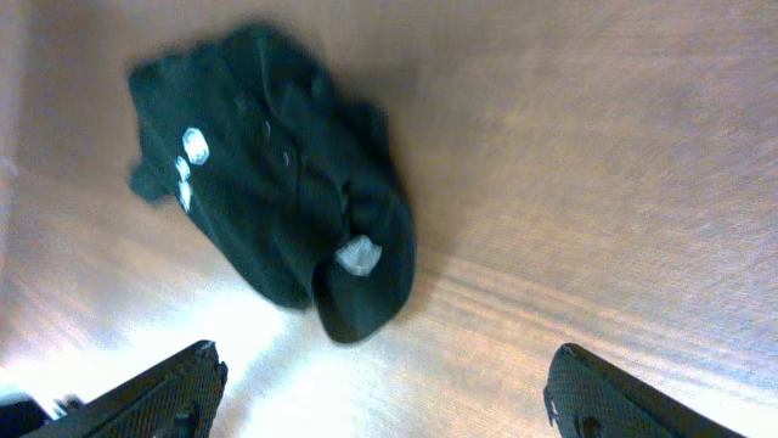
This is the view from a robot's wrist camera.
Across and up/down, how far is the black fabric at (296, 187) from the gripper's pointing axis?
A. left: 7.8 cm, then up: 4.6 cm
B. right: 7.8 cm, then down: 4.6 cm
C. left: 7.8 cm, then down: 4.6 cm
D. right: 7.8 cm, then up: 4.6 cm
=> C. left: 7.8 cm, then down: 4.6 cm
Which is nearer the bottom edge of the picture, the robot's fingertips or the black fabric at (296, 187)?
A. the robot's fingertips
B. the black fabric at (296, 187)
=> A. the robot's fingertips
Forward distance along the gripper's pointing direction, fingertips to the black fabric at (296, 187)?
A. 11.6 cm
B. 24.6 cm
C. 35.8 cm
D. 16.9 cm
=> B. 24.6 cm
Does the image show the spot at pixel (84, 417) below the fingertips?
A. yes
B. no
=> A. yes
